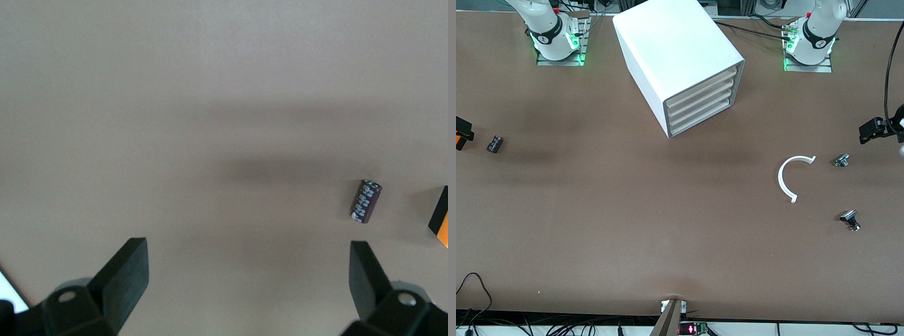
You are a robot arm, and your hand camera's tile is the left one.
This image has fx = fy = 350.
- the dark small cylinder at column 367, row 199 left/right of gripper: Right
- sensor-to-dark small cylinder at column 367, row 199 distance: 51.7 centimetres
